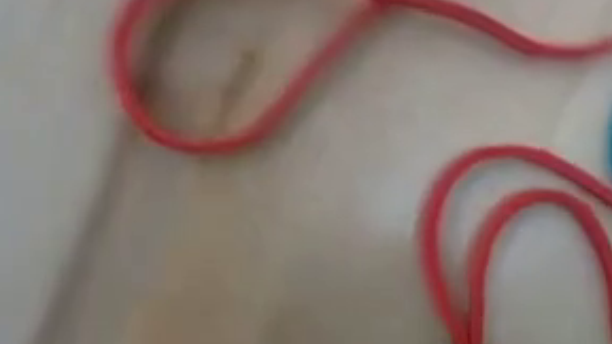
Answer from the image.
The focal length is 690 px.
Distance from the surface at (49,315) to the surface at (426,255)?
About 2.3 inches.
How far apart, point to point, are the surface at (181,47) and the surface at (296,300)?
About 1.7 inches.
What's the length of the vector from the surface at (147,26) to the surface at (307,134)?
About 1.1 inches.
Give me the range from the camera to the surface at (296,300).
About 4.3 inches.
